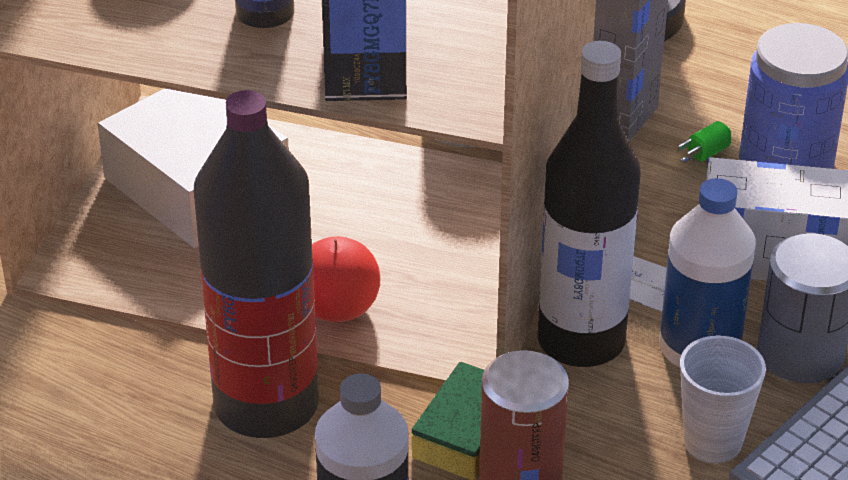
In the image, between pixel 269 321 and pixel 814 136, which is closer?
pixel 269 321

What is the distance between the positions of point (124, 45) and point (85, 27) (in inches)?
1.65

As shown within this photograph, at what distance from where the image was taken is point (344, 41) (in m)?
1.576

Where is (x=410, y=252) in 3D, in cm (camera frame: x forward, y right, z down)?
(187.7, -1.2, 1.1)

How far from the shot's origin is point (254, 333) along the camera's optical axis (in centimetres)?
163.7

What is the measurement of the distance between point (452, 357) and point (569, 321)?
0.106m

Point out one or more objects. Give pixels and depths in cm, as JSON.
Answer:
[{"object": "bottle", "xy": [362, 435], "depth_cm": 154.3}, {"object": "plug", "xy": [707, 142], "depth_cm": 197.0}]

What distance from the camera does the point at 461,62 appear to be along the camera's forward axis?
5.420 feet

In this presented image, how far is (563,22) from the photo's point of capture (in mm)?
1687

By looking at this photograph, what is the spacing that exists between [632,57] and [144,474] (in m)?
0.604

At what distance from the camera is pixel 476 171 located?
6.441 ft

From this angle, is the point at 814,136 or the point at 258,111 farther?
the point at 814,136

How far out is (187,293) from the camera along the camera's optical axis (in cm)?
183.6

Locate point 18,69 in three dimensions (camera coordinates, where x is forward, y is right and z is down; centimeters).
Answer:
(176.3, -34.1, -14.3)

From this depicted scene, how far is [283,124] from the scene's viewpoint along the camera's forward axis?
6.616ft

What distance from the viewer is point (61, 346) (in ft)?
5.891

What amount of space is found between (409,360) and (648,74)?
0.405 m

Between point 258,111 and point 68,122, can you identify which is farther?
point 68,122
